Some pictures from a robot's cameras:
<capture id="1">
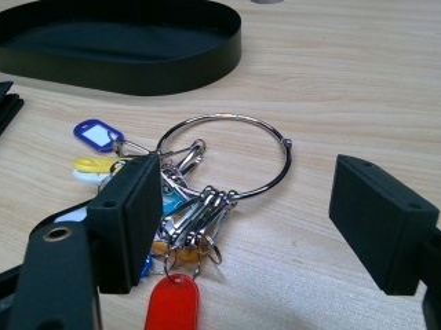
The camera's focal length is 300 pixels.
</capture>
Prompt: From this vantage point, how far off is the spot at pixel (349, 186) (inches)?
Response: ~3.6 inches.

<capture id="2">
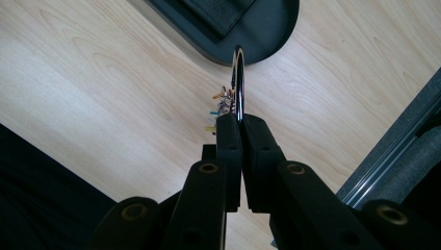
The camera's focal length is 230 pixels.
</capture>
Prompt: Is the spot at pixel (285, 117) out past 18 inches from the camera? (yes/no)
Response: No.

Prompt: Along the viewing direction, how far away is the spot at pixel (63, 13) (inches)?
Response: ~10.7 inches.

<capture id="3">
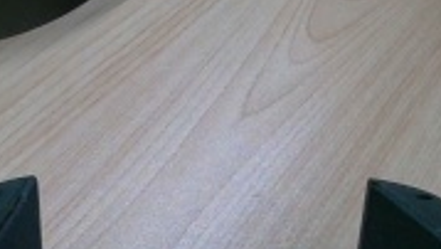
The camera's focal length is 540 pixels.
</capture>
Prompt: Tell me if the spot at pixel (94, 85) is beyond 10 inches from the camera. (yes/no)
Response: No.

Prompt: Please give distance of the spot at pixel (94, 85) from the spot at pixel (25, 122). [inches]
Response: ~1.1 inches.

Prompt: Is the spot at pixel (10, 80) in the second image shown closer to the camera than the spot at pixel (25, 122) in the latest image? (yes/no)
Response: No.

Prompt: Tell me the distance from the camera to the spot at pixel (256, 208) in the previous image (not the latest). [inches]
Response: ~3.4 inches.

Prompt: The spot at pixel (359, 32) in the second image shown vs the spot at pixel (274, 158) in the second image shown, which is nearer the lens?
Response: The spot at pixel (274, 158) in the second image shown.

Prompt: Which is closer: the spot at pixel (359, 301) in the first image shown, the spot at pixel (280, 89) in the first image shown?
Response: The spot at pixel (359, 301) in the first image shown.

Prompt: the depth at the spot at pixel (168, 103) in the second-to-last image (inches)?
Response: ~12.0 inches.

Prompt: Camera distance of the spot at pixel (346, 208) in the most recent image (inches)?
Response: ~6.2 inches.

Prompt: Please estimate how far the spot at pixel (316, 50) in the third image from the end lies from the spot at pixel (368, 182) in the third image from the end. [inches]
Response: ~9.9 inches.

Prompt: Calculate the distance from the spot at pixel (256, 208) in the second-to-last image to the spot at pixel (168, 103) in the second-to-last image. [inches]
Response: ~9.6 inches.

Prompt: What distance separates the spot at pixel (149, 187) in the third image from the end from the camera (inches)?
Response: ~3.5 inches.

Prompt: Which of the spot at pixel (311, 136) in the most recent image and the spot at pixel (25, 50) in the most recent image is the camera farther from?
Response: The spot at pixel (25, 50) in the most recent image.

